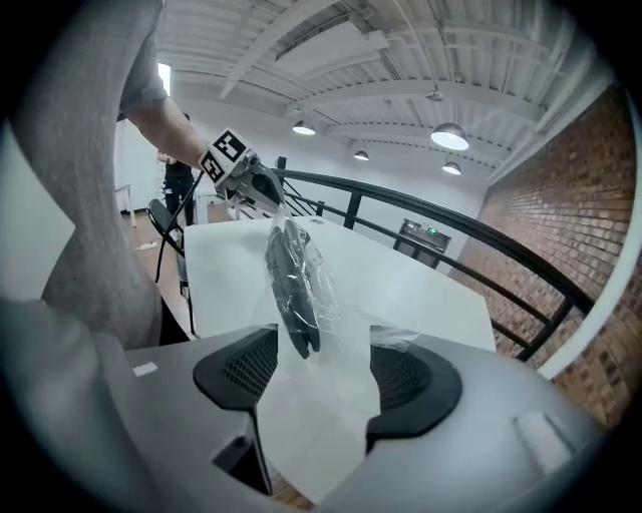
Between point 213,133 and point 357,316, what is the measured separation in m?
4.79

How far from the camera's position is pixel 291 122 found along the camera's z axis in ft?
12.18

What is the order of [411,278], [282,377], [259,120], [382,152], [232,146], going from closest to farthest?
[282,377] < [232,146] < [411,278] < [259,120] < [382,152]

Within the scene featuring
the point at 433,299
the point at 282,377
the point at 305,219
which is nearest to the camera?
the point at 282,377

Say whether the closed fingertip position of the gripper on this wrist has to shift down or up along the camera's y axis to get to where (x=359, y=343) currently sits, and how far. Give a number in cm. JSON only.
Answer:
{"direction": "down", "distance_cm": 7.8}

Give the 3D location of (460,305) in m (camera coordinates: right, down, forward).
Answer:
(0.355, 0.138, 0.299)

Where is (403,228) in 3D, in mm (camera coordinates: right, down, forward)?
(3182, -930, 5565)

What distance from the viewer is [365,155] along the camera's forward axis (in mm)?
4515

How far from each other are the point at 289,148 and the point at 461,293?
5275 millimetres

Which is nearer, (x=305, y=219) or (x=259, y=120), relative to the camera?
(x=305, y=219)

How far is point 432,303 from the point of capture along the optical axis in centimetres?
29.6

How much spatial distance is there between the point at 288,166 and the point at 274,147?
752 millimetres

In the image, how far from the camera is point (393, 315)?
0.825 feet

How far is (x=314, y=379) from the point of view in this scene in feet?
0.46

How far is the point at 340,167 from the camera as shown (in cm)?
568.1

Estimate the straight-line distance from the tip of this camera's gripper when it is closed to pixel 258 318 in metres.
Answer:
0.13

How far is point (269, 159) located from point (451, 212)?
15.616 feet

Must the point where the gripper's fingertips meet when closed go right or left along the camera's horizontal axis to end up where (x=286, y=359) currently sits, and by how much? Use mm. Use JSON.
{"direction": "left", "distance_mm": 38}

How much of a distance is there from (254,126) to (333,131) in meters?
2.69

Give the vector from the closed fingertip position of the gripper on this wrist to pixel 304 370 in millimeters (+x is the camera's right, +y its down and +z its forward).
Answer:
(-16, 84, 41)

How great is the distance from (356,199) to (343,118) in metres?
4.70

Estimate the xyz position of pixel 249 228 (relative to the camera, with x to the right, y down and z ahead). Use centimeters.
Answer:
(-25.0, -7.8, 47.2)

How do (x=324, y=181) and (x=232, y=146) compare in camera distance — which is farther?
(x=324, y=181)

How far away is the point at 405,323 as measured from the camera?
0.776 ft

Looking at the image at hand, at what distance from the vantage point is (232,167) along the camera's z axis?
22.2 cm

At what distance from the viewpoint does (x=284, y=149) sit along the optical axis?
4.05 meters

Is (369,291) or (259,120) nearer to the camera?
(369,291)
